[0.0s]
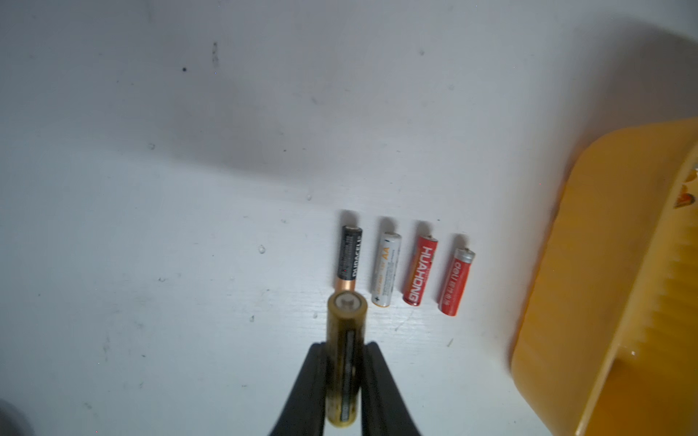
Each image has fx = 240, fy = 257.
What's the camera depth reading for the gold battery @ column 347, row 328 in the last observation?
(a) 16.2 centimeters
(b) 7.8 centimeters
b
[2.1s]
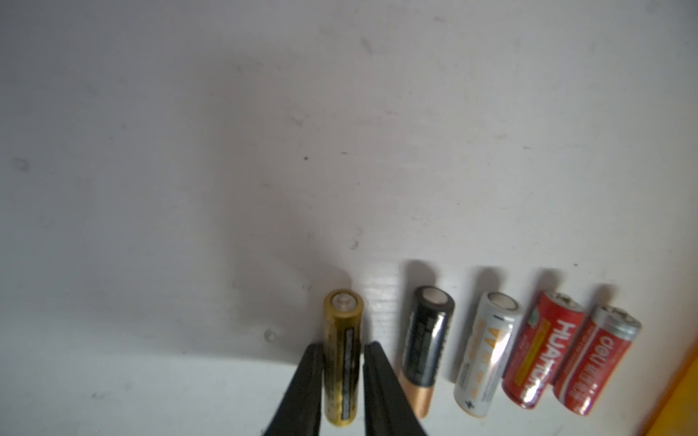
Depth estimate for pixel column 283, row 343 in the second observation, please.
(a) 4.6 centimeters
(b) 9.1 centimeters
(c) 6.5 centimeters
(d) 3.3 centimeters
b
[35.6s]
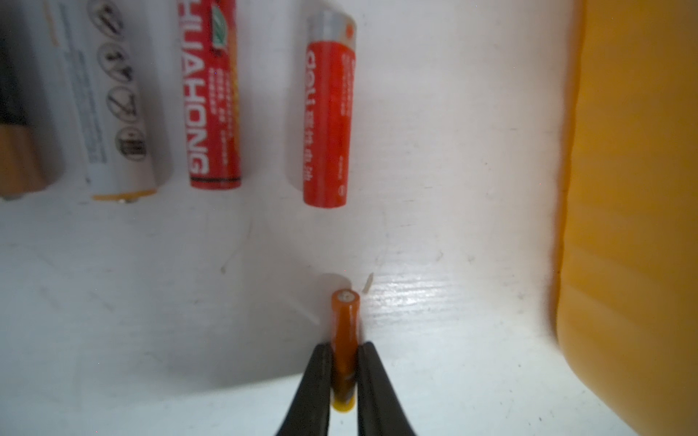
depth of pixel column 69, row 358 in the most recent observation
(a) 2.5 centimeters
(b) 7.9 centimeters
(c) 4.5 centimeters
b
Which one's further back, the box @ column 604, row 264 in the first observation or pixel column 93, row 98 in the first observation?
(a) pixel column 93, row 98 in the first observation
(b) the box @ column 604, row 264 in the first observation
b
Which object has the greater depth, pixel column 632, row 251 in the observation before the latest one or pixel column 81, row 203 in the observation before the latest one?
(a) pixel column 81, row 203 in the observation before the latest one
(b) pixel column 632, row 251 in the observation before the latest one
b
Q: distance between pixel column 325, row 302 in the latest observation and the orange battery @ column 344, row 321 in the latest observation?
0.9 centimeters
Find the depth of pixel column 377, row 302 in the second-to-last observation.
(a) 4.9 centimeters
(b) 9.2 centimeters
b
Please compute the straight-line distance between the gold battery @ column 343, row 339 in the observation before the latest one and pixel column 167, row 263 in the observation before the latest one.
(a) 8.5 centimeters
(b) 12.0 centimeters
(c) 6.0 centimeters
c
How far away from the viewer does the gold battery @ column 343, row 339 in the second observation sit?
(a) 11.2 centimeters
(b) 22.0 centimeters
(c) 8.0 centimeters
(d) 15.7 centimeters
c
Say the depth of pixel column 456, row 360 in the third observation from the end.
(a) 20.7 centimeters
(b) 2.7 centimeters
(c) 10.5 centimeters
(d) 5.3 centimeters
a
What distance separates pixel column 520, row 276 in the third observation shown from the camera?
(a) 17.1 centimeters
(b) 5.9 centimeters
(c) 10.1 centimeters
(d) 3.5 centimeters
c
